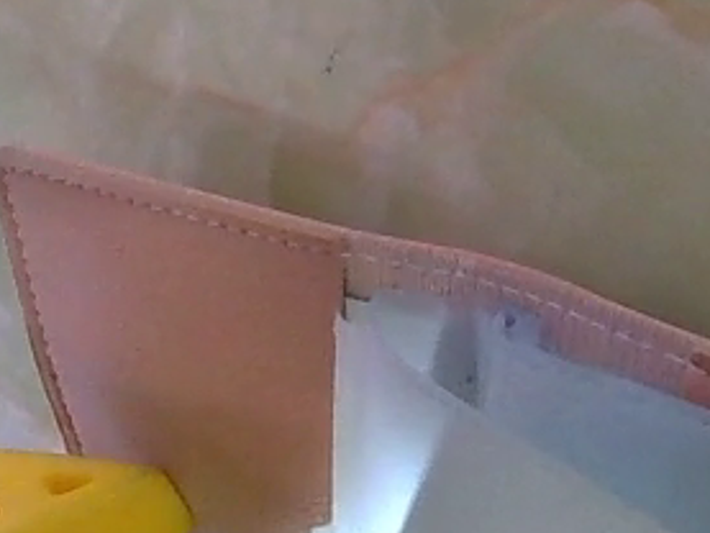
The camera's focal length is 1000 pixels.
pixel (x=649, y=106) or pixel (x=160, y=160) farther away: pixel (x=160, y=160)
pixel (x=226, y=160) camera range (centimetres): 14.6
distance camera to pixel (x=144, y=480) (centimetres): 15.6
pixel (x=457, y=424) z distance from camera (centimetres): 11.3
